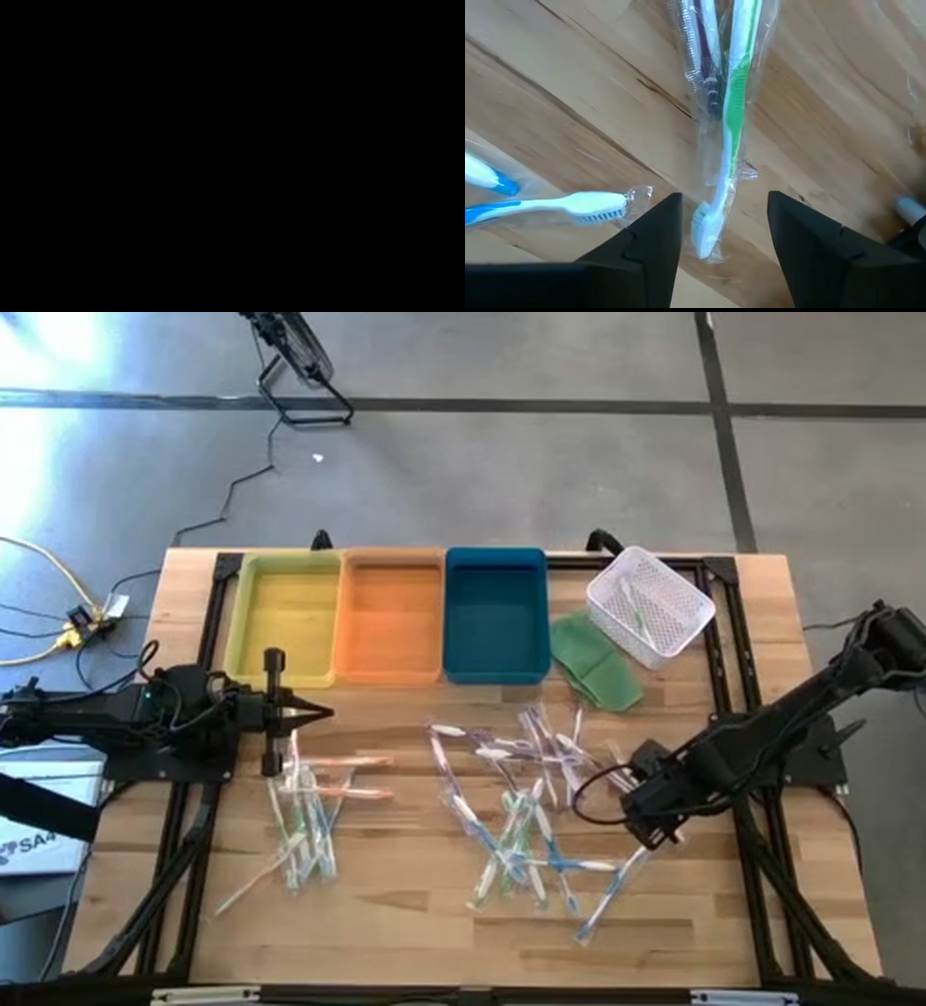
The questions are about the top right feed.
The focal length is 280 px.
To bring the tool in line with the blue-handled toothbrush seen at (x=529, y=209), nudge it left.
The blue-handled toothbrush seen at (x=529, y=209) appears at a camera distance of 15.2 cm.
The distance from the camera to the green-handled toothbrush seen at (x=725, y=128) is 12.7 cm.
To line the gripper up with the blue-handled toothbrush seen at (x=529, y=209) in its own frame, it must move 2.7 cm down.
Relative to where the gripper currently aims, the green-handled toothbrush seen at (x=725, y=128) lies 0.1 cm left and 2.2 cm up.
